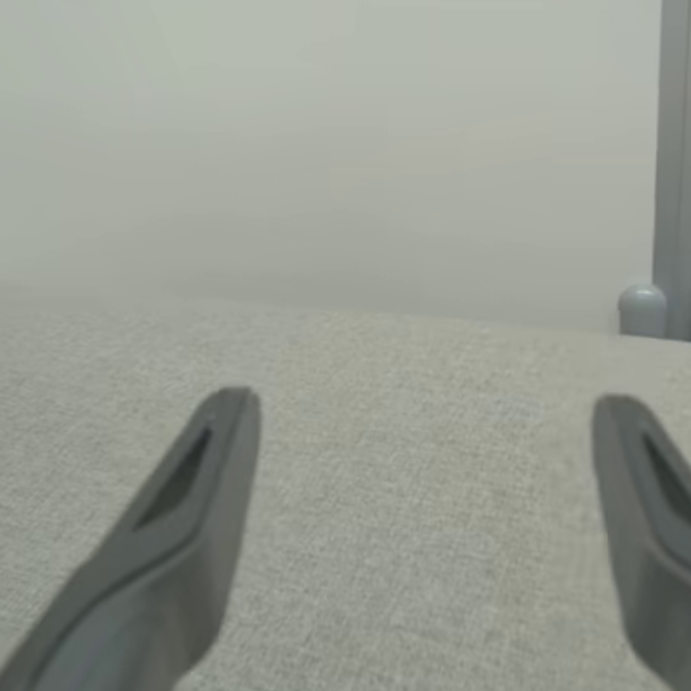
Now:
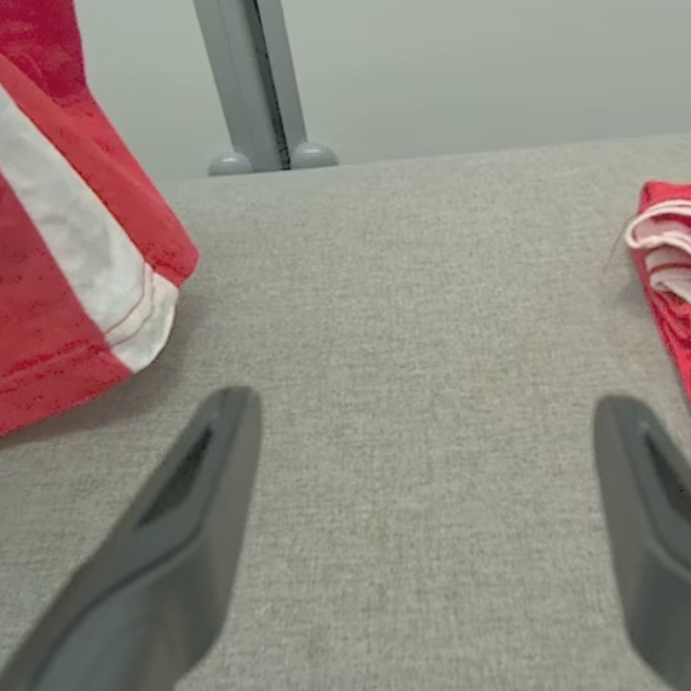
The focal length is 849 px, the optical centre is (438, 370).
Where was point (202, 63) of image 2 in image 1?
[647, 195]
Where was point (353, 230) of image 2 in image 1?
out of view
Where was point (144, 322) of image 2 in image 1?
out of view
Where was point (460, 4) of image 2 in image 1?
out of view
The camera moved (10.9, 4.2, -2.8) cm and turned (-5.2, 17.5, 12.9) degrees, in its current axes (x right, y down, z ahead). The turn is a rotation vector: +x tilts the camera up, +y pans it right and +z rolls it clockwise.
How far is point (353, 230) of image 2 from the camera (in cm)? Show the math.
In image 1: out of view, so can't triangulate
Depth by eye: about 36.0 cm
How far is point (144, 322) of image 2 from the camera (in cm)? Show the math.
In image 1: out of view, so can't triangulate
Depth by eye: about 25.7 cm
